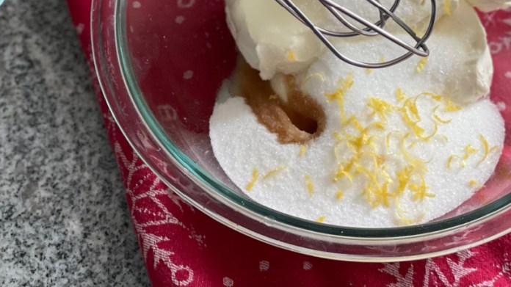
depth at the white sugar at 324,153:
0.465 m
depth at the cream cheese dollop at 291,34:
0.475 m
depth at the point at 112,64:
0.470 m
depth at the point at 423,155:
0.466 m
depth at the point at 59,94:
0.502 m
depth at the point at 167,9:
0.505 m
